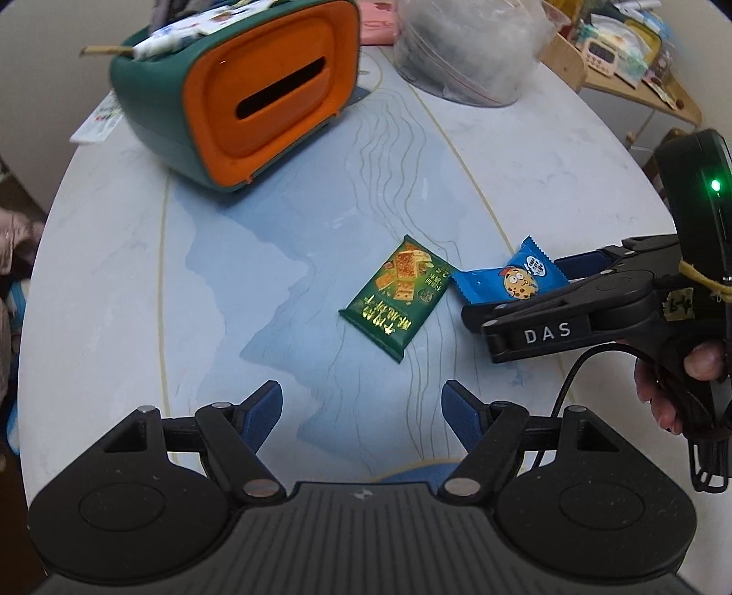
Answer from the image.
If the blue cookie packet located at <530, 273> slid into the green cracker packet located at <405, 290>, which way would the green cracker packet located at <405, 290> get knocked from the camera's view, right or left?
left
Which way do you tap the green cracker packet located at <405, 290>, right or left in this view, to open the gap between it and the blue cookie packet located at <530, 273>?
left
